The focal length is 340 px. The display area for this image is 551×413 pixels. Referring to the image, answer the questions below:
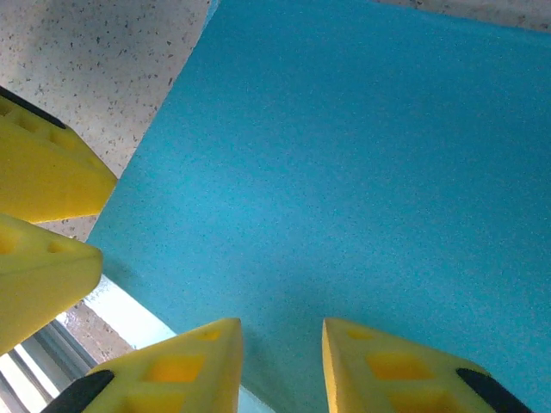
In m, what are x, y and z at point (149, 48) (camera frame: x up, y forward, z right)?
(0.095, 0.198, -0.075)

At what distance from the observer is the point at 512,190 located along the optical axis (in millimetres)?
91

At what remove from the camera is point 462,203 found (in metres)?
0.09

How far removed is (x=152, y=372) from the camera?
0.07 metres

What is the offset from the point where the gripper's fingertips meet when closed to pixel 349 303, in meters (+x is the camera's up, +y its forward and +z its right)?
(0.008, 0.004, 0.020)

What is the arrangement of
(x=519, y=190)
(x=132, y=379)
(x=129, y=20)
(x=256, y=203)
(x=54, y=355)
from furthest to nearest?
(x=54, y=355)
(x=129, y=20)
(x=256, y=203)
(x=519, y=190)
(x=132, y=379)

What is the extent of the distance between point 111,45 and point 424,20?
188 mm

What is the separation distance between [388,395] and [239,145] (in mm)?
88

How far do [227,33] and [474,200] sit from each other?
106 mm

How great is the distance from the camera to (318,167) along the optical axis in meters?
0.11

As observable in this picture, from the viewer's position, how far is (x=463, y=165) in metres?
0.10

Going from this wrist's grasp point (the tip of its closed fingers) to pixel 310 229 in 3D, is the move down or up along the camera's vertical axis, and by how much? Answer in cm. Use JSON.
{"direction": "up", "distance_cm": 2.9}

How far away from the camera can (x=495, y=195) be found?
0.09 m

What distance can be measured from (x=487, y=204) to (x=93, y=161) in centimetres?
14.1

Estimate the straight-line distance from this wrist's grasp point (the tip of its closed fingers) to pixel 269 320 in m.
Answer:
0.01

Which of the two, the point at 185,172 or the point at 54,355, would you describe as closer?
the point at 185,172

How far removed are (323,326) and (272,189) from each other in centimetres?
4.6

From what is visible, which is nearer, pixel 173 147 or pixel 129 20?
pixel 173 147

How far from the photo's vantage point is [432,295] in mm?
91

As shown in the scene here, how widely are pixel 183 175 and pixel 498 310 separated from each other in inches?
4.16

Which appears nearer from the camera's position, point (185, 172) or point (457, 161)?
point (457, 161)

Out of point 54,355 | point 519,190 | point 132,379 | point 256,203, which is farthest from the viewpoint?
point 54,355

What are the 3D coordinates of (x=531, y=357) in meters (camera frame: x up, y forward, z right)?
(-0.036, 0.082, 0.062)

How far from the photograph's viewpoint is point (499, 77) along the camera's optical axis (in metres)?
0.10

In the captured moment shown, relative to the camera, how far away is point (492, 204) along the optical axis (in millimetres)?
92

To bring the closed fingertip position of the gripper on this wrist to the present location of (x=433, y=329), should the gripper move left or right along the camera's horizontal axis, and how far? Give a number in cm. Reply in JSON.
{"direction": "right", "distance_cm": 4.1}

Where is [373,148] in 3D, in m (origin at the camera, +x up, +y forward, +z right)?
(0.019, 0.105, 0.030)
